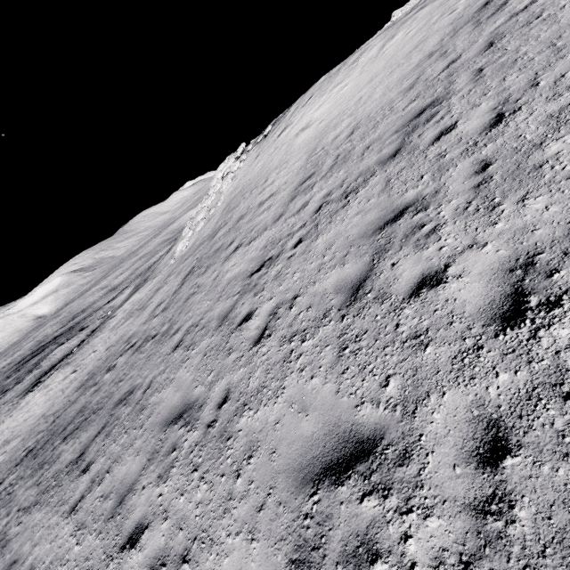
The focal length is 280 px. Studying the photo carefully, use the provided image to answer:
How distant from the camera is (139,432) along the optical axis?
22.0 ft

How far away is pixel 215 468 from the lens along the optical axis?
4.24 meters

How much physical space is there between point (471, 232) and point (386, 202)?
2.23 metres

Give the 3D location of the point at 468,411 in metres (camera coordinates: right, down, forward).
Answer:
(1.65, 1.13, 2.56)

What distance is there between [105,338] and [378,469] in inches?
818

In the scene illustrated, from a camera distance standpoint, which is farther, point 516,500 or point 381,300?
point 381,300

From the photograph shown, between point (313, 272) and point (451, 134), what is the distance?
3.96m

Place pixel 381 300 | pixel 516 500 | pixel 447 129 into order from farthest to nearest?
pixel 447 129
pixel 381 300
pixel 516 500

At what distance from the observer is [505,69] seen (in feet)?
19.9

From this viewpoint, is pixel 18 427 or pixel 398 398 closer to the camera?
pixel 398 398

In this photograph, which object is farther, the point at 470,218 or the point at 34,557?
the point at 34,557

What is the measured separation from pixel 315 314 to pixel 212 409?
103 inches

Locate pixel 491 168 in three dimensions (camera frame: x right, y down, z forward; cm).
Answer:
(318, -179, 439)

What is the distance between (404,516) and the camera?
2.38 m

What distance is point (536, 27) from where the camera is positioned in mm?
6340

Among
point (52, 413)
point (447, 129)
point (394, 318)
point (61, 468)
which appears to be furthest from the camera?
point (52, 413)

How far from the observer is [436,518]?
224cm

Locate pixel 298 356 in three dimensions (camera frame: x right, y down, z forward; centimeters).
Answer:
(22, 115, 459)

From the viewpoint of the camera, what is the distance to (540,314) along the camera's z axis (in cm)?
267

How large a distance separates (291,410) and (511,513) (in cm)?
244

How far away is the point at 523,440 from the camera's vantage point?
2.20 metres

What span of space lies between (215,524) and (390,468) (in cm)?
245

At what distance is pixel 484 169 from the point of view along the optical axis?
4.47m
